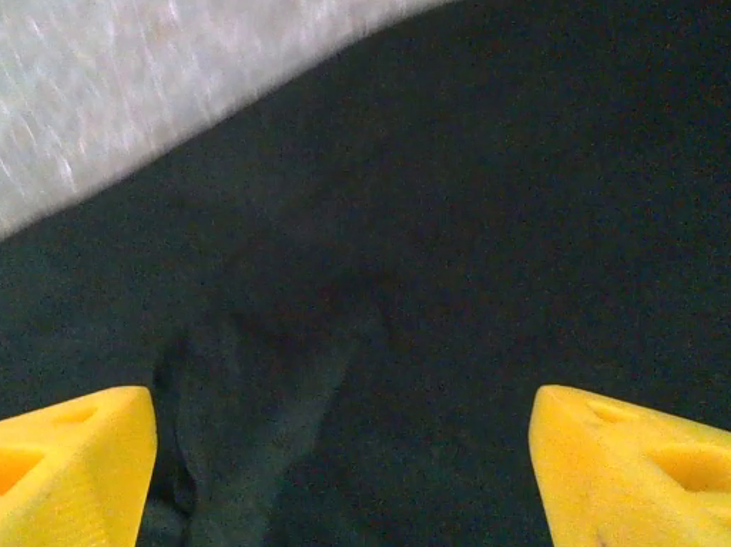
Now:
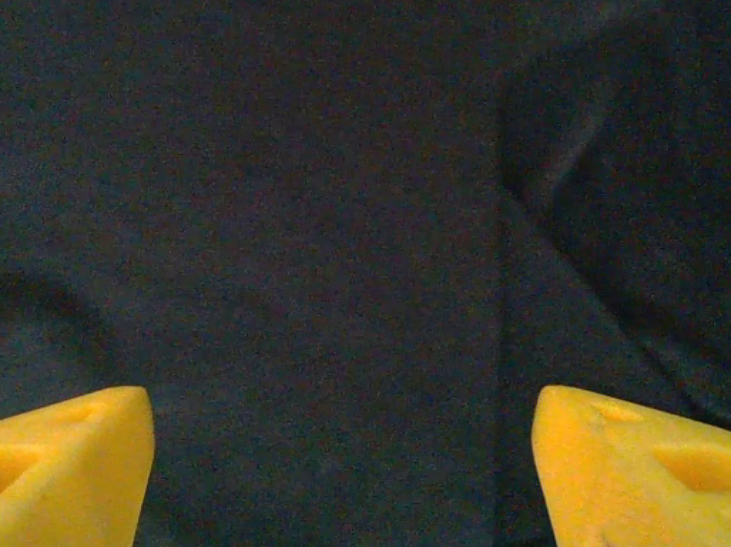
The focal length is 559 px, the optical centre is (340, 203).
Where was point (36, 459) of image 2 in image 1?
on the gripper
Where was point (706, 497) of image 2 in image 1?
on the gripper
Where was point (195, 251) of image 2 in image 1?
[482, 374]
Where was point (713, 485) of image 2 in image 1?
on the gripper
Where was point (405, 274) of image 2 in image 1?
hidden
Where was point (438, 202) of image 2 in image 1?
[714, 383]
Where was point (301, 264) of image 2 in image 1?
hidden
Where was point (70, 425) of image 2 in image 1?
on the gripper
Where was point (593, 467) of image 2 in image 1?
on the gripper
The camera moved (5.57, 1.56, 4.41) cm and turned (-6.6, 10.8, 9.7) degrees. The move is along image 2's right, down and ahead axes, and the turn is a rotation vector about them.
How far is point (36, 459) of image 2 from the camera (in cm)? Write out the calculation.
Same point in image 1: it moves with the camera, so can't triangulate
Depth ≈ 6.8 cm
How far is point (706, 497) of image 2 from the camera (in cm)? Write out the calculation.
Same point in image 1: it moves with the camera, so can't triangulate
Depth ≈ 5.9 cm
